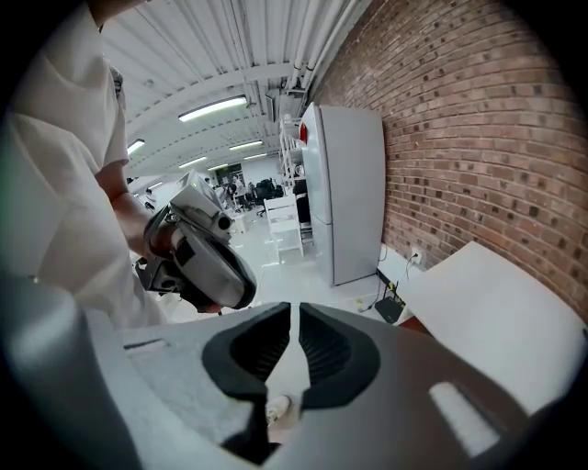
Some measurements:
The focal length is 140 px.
How far is the tall grey cabinet at pixel (354, 198) to the surface at (220, 160)? Answer: 5014 mm
Need depth of the surface at (276, 138) from the camera. Answer: 4066 mm
Find the depth of the tall grey cabinet at pixel (354, 198). Answer: 1001 mm
Determine the distance from the surface at (254, 188) to the surface at (355, 201). Answer: 3781 mm
Which is nearer to the camera, would you say: the surface at (364, 285) or the surface at (254, 188)? Answer: the surface at (364, 285)
Is the surface at (226, 299) farther from the camera than the surface at (356, 232), or is it the other way around? Answer: the surface at (356, 232)
Give me the depth of the surface at (355, 201). Answer: 1010 mm
Find the distance between the surface at (226, 299) and the surface at (276, 138). Answer: 5163 mm
